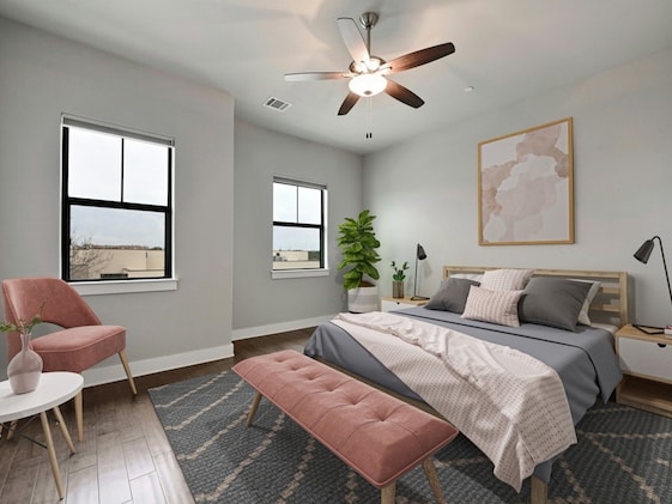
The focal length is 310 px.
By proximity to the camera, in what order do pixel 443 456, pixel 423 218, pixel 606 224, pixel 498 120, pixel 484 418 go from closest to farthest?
1. pixel 484 418
2. pixel 443 456
3. pixel 606 224
4. pixel 498 120
5. pixel 423 218

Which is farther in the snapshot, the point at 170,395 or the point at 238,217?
the point at 238,217

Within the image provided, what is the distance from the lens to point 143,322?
2.98 metres

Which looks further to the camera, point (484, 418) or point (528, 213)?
point (528, 213)

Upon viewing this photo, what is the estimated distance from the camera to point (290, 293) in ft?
15.4

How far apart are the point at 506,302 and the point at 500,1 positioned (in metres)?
2.25

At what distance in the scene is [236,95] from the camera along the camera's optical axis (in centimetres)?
348

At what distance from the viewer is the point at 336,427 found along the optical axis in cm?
134

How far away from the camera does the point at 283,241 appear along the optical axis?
4718mm

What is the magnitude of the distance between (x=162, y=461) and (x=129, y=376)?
981 millimetres

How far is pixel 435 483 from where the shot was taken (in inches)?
54.1

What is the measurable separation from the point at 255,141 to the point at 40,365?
3.47 meters

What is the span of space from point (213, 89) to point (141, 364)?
2891mm

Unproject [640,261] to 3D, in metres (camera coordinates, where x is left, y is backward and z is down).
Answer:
(-2.52, -2.63, 0.08)

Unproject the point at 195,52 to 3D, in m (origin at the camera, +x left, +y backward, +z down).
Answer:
(1.23, -2.75, -1.75)

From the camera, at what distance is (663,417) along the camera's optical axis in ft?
7.43

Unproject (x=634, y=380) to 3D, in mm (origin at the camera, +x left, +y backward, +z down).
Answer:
(-2577, -2737, 1106)

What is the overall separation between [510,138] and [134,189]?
4.05m

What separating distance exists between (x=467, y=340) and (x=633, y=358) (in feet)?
4.51

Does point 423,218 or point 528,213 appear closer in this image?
point 528,213

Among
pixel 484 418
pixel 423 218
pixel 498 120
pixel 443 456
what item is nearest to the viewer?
pixel 484 418

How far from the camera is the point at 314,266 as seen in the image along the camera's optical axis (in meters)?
5.08

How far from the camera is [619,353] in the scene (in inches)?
95.9
